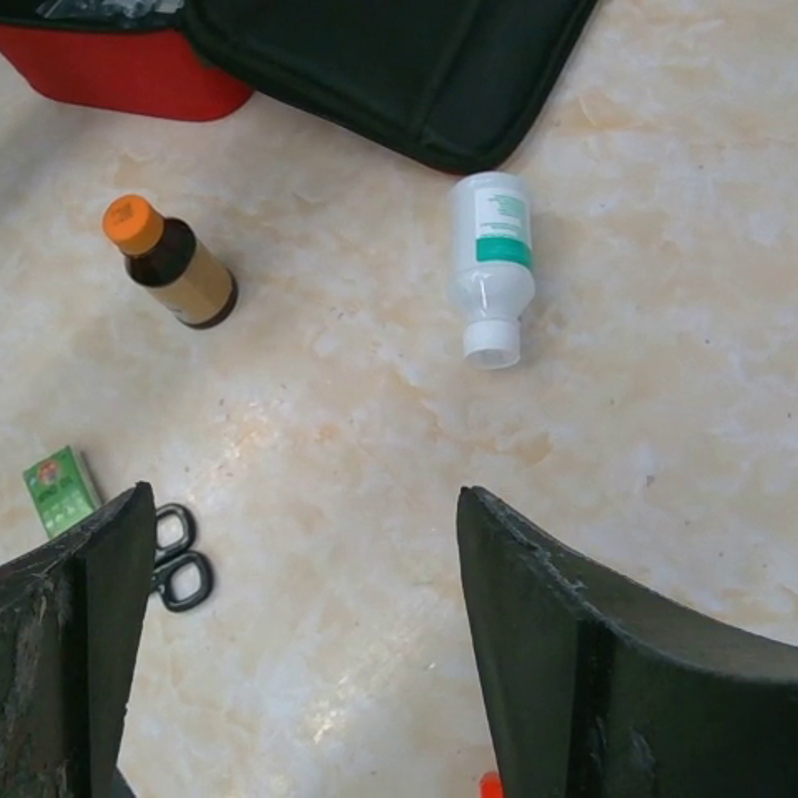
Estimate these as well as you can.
Prompt: Is the white bottle on the gripper's right or left side?
Options: right | left
Response: right

Prompt: How far away along the pointing direction is the white bottle from the gripper fingertips?
Options: 43 centimeters | 20 centimeters
Response: 20 centimeters

